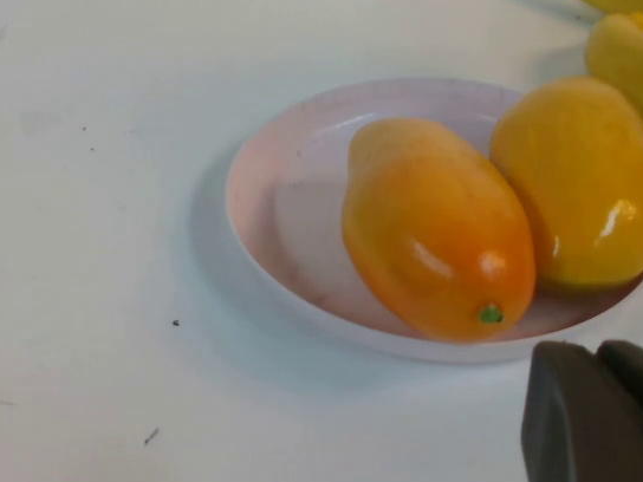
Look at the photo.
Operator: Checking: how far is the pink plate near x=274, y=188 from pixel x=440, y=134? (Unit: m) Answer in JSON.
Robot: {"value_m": 0.091}
